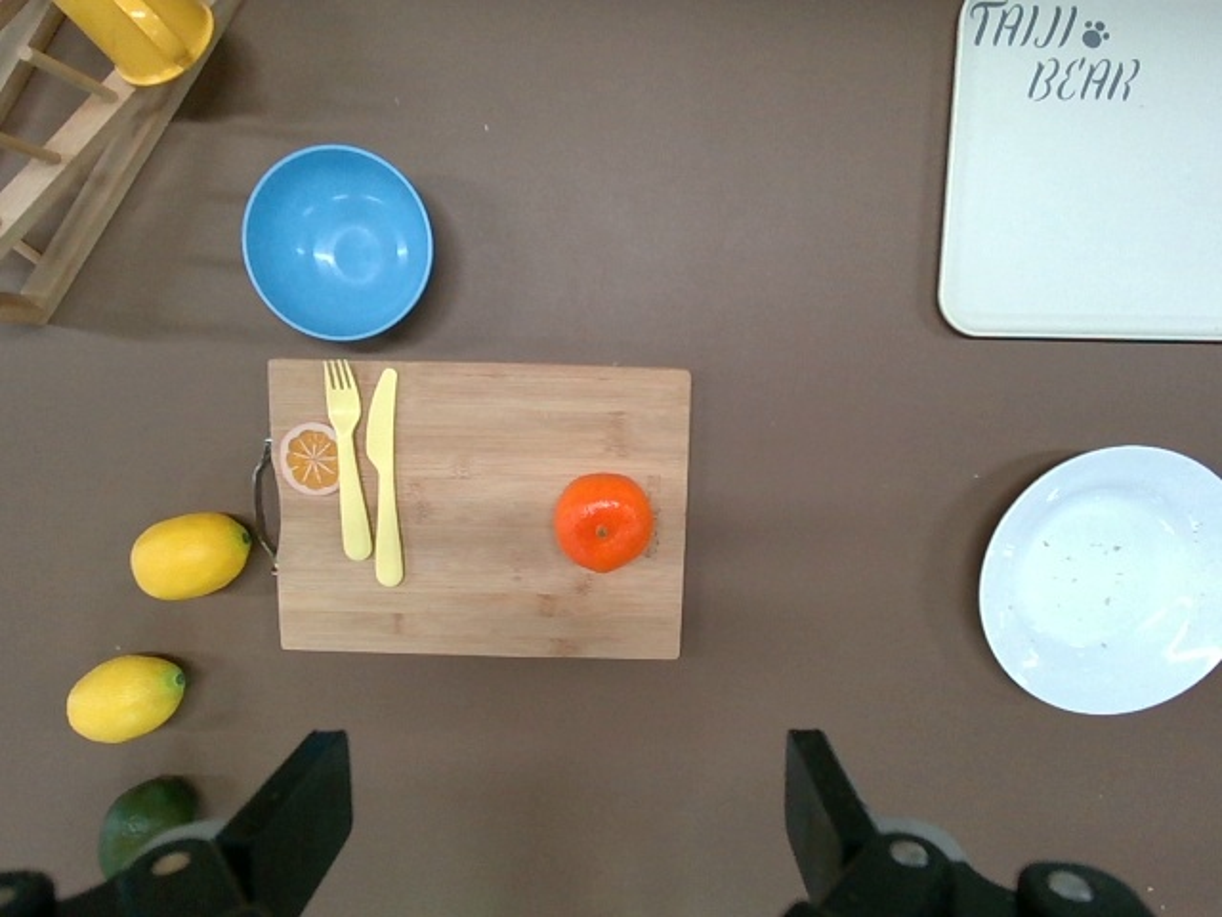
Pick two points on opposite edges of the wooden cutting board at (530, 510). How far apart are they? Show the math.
Actual size ≈ 31.9 cm
Edge pixels: (281, 503), (684, 515)
Size in pixels = √((684 - 281)² + (515 - 503)²) = 403 px
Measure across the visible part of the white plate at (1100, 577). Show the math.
Actual size ≈ 22.0 cm
Edge pixels: (1100, 451), (1100, 713)
Size in pixels = 713 - 451 = 262 px
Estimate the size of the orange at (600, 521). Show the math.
Actual size ≈ 7.3 cm
Edge pixels: (556, 536), (650, 505)
Size in pixels = √((650 - 556)² + (536 - 505)²) = 99 px
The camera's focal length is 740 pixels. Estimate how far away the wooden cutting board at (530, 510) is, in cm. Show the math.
Distance = focal length × actual size / size in pixels = 740 × 31.9 / 403 = 58.6 cm
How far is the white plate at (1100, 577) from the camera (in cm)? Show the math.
Distance = focal length × actual size / size in pixels = 740 × 22.0 / 262 = 62.1 cm
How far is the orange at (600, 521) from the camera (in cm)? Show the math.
Distance = focal length × actual size / size in pixels = 740 × 7.3 / 99 = 54.6 cm
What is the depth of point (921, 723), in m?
0.632
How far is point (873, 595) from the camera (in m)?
0.614
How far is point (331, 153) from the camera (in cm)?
51.6
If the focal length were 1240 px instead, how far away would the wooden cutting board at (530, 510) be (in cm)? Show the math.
Distance = focal length × actual size / size in pixels = 1240 × 31.9 / 403 = 98.2 cm
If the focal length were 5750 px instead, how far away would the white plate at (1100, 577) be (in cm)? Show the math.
Distance = focal length × actual size / size in pixels = 5750 × 22.0 / 262 = 482.8 cm
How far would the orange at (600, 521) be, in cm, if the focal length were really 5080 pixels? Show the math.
Distance = focal length × actual size / size in pixels = 5080 × 7.3 / 99 = 374.6 cm
